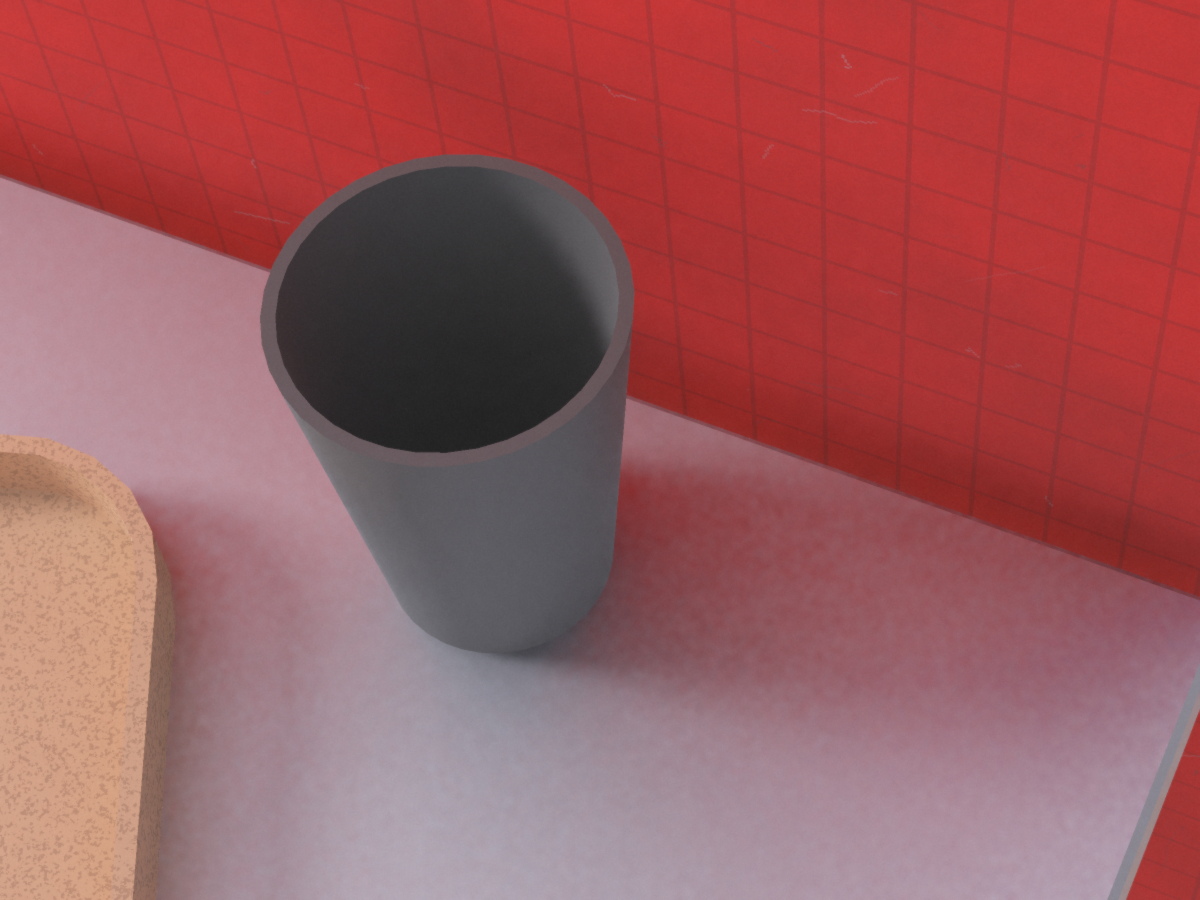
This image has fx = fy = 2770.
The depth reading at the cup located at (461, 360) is 23.5 inches.
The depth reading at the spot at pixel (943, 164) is 21.2 inches.
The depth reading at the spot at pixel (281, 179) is 25.9 inches.
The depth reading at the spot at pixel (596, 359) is 22.5 inches.
